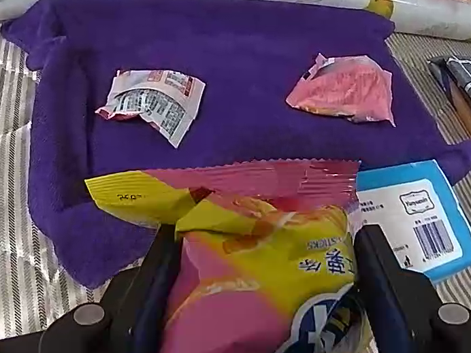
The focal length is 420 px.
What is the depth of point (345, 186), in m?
0.115
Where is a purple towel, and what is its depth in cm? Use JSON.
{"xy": [248, 49], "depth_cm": 39.8}
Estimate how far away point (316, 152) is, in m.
0.342
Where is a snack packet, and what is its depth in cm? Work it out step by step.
Position in the image: (339, 86)
Edges: (296, 83), (391, 91)
Span in the image = √((391 − 296)² + (91 − 83)²) = 95 px
Physical span ≈ 8.6 cm
Distance from the camera = focal length × physical span ÷ span in the image = 420 × 8.6 ÷ 95 = 38.0 cm
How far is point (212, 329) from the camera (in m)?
0.072
